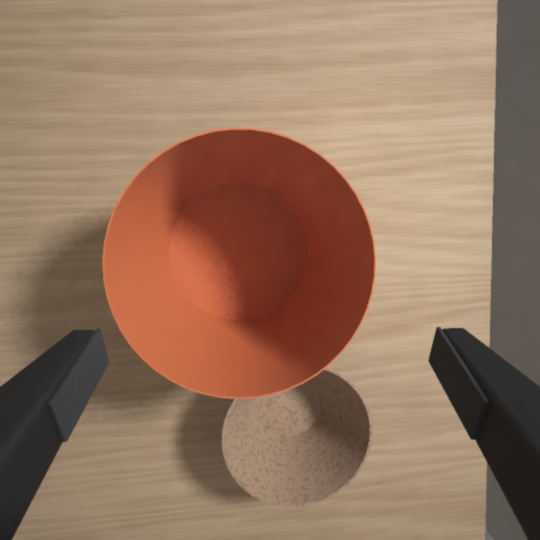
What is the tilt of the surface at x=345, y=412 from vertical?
24°
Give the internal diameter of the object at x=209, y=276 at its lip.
18.6 centimeters
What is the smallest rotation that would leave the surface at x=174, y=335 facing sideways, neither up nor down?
7°
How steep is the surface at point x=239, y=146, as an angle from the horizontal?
86°
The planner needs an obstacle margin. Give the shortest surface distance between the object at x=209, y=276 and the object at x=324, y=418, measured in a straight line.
2.1 centimeters
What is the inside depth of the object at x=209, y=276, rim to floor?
15.1 centimeters
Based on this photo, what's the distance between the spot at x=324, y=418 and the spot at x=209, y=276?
21.0 centimeters
